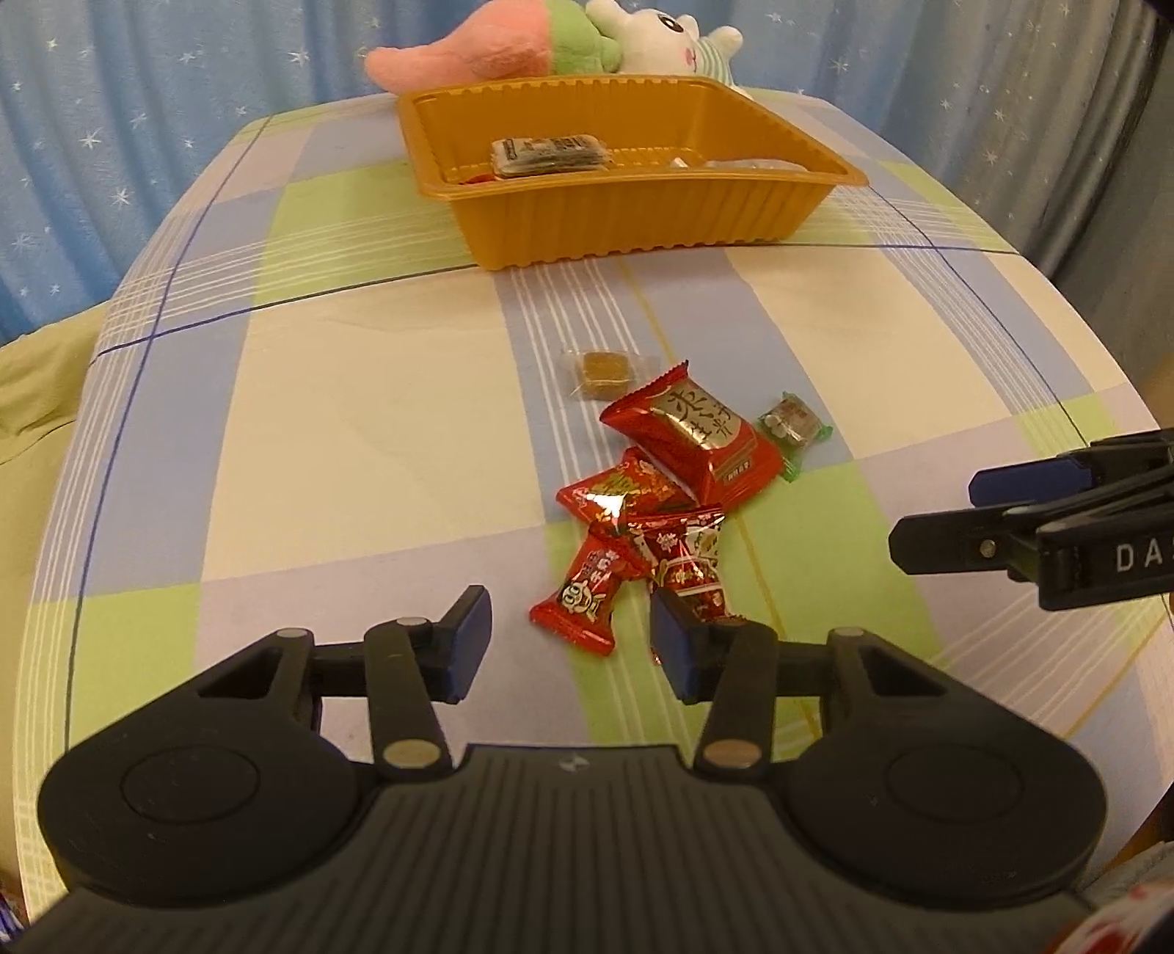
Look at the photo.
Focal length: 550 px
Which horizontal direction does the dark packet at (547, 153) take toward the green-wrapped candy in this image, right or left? right
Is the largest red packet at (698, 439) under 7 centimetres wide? yes
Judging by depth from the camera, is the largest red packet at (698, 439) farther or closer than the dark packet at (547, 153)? closer
